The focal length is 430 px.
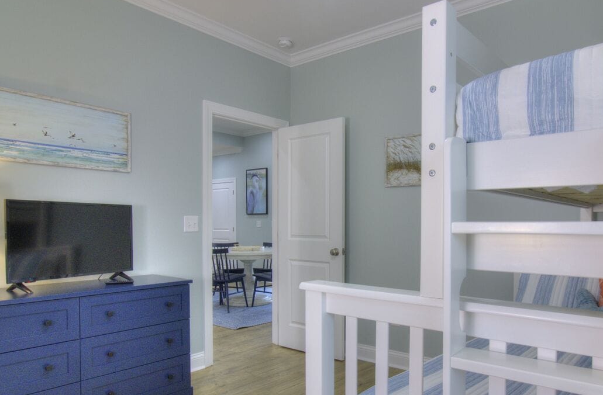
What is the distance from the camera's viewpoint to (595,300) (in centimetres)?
189

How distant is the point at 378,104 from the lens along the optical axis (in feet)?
11.3

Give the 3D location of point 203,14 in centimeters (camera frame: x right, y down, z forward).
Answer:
(-69, -131, 338)

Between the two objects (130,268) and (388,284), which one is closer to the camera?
(130,268)

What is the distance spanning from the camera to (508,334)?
0.84m

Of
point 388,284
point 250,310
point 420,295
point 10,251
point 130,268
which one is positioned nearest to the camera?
point 420,295

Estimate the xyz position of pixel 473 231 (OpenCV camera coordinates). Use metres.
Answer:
(0.35, 0.07, 0.83)

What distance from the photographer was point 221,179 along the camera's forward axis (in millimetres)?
7712

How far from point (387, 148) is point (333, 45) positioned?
1.05m

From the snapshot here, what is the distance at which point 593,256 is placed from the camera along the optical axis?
2.37 ft

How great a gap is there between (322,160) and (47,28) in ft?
6.47

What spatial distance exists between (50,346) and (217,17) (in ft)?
8.13

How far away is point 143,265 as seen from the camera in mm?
2986

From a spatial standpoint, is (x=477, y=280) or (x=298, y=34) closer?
(x=477, y=280)

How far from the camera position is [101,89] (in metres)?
2.91

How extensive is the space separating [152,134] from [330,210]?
1433 mm

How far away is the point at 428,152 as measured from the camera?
0.98 metres

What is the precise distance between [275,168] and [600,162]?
332 cm

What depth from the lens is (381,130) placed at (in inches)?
134

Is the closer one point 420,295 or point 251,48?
point 420,295

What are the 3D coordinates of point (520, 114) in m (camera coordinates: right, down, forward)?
(0.45, -0.17, 0.85)

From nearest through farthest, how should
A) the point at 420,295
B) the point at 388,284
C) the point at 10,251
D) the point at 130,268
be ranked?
1. the point at 420,295
2. the point at 10,251
3. the point at 130,268
4. the point at 388,284

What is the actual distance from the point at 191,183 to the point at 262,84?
45.3 inches
